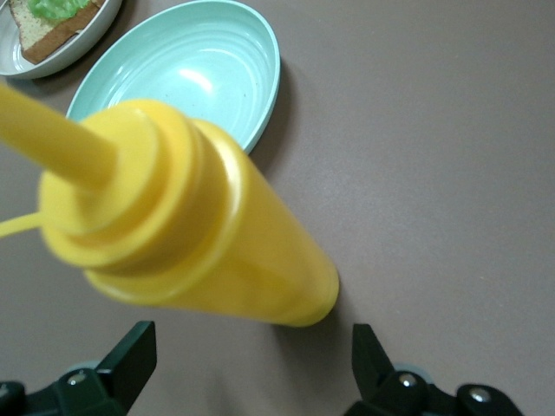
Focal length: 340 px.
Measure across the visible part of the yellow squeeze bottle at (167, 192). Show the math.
Actual size: about 4.0 cm
Opposite edges: (152, 305), (179, 113)
Apparent size = sqrt((179 - 152)^2 + (305 - 113)^2) = 194 px
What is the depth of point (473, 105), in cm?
20.3
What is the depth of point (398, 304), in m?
0.18
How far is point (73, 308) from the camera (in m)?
0.25
